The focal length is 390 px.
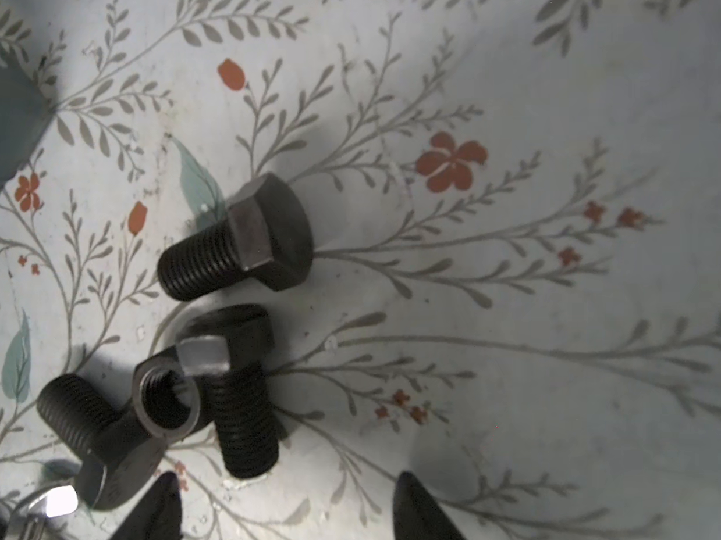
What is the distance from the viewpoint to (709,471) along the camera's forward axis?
0.319ft

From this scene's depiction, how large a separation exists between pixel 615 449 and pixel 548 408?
0.015 meters

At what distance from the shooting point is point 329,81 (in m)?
0.104

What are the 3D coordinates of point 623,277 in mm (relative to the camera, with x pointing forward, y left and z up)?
(98, -56, -2)

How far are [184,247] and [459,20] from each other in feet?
0.279

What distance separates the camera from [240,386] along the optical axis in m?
0.094

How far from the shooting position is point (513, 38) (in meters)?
0.098

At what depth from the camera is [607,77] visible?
0.096 meters

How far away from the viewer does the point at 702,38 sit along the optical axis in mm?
93

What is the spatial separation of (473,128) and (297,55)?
0.049 meters

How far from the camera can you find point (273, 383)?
0.111 meters

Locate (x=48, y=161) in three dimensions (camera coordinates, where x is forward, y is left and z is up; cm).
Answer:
(11.8, 10.8, 3.5)

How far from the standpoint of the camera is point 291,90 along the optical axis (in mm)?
105

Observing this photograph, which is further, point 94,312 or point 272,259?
point 94,312

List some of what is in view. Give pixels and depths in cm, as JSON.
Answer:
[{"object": "black hex nut", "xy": [166, 396], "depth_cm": 10.7}, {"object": "floral tabletop", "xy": [595, 82], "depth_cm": 9.6}, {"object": "short black steel hex-head bolt", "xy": [241, 412], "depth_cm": 9.6}]

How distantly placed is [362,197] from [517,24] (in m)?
0.050
